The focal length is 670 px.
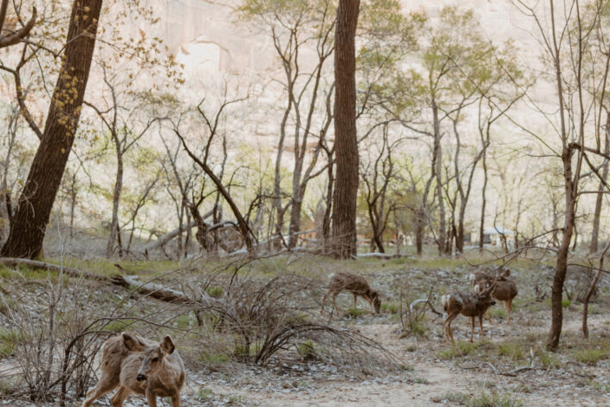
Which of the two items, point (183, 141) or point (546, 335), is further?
point (183, 141)

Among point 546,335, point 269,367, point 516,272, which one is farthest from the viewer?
point 516,272

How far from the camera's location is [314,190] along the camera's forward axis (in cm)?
6143

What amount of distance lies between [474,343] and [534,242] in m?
2.04

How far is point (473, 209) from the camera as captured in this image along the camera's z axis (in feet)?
234

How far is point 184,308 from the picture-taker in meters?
7.79

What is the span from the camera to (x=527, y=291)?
16.5m

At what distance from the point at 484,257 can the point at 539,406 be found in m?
16.4

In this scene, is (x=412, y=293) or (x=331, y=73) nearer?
(x=412, y=293)

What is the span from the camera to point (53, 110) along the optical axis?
14188 millimetres

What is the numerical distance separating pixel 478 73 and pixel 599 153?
88.7ft

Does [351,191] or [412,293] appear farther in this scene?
[351,191]

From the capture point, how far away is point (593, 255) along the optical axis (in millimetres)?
20441

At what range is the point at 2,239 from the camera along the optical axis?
83.0 feet

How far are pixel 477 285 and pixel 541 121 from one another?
71604mm

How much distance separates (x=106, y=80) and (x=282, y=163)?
166ft

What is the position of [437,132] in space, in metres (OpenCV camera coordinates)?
(6.28, -3.35, 32.47)

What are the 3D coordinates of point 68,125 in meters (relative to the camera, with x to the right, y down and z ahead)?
(-4.42, -1.45, 12.49)

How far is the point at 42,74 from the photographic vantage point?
1164cm

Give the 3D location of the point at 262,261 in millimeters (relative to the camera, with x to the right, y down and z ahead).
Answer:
(-757, 1017, 11799)

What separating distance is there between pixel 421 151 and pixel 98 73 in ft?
100.0

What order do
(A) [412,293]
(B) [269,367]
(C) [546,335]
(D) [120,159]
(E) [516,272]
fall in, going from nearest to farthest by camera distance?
1. (B) [269,367]
2. (C) [546,335]
3. (A) [412,293]
4. (E) [516,272]
5. (D) [120,159]

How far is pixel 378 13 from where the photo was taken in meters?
30.4
